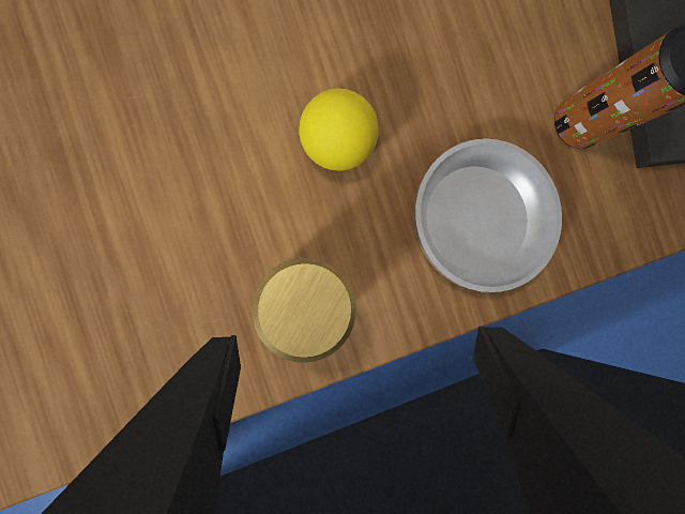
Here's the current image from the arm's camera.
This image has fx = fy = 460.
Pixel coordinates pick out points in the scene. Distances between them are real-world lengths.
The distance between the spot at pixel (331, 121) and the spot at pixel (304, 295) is 14.6 cm.
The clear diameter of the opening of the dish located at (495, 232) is 12.7 cm.
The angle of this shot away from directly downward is 8°.
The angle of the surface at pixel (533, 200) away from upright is 43°.
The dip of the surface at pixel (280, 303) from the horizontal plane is 0°.
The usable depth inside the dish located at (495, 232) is 2.6 cm.
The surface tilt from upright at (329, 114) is 69°.
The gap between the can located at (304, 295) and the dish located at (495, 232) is 8.4 cm.
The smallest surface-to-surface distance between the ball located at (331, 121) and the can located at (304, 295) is 8.3 cm.
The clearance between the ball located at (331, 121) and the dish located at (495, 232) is 5.0 cm.
